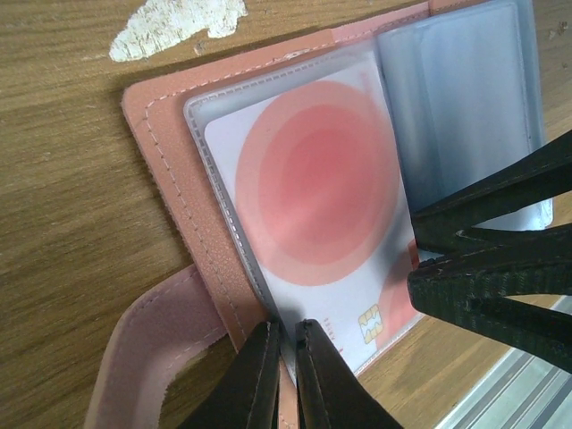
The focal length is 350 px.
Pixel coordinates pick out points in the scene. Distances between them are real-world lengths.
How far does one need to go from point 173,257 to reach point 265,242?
0.073 feet

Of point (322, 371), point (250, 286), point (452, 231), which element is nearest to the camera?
point (322, 371)

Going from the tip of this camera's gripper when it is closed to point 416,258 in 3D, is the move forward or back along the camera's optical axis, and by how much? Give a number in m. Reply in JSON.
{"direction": "forward", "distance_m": 0.025}

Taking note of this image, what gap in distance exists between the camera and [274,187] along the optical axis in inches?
3.38

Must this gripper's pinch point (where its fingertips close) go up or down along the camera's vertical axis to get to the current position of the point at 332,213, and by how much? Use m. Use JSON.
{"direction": "up", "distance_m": 0.036}

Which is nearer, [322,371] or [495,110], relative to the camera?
[322,371]

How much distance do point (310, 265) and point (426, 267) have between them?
34 mm

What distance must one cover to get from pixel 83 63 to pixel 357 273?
8.6 cm

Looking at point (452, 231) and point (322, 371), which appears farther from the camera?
point (452, 231)

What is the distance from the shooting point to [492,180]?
100 mm

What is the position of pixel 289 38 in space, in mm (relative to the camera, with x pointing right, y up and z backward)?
(1, 48, -93)

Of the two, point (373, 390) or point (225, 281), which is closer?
point (225, 281)

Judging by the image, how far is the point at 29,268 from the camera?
0.070m

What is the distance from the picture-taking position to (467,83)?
0.375 ft

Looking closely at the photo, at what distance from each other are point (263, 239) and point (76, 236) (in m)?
0.041

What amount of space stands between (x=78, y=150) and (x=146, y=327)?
4.1cm

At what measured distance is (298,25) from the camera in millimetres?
93

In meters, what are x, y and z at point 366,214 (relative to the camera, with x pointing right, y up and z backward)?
(0.024, 0.001, -0.104)

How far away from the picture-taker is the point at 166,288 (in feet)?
0.271

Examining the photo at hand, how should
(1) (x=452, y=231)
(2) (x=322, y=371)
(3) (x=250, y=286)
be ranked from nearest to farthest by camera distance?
(2) (x=322, y=371) < (3) (x=250, y=286) < (1) (x=452, y=231)

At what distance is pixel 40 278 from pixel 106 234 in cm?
1.5

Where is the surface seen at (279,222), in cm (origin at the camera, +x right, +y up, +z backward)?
(-0.1, -0.1, -8.8)

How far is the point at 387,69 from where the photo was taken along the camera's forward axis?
104mm

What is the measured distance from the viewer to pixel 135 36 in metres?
0.074

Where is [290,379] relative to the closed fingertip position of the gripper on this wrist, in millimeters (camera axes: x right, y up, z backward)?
(1, -13, -6)

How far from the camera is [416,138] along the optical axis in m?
0.109

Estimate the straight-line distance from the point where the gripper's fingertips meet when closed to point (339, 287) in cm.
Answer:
2.2
